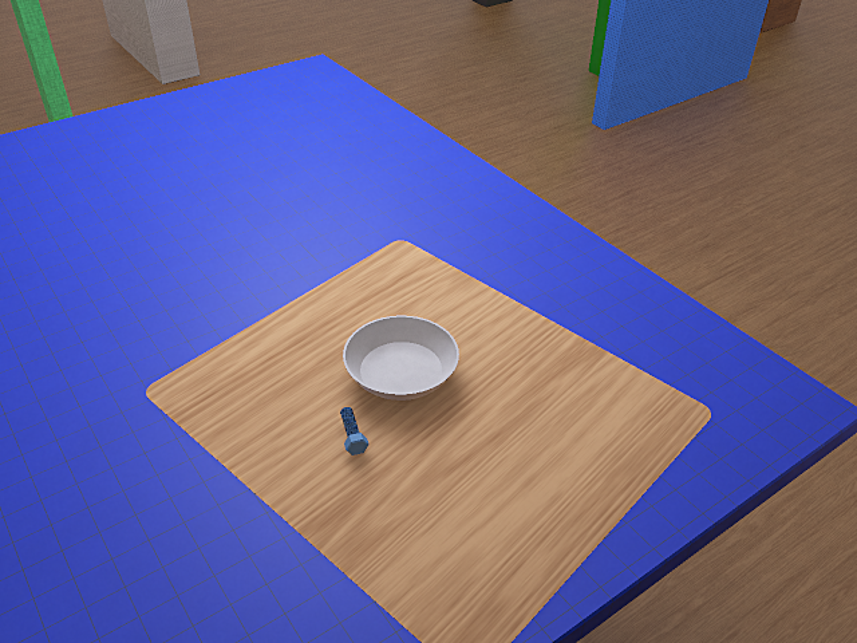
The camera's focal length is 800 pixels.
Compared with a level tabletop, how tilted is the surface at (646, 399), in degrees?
0
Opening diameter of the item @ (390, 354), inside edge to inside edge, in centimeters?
11.0
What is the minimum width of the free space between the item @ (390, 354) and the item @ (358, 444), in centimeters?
2.2
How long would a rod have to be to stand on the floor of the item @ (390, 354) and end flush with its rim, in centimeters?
2.2
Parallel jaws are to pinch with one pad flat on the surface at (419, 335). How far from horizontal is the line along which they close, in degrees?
37
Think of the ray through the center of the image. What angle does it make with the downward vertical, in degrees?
50
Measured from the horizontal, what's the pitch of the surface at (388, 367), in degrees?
0
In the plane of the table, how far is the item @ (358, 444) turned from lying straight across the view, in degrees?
73
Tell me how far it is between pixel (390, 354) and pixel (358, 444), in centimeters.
13.1
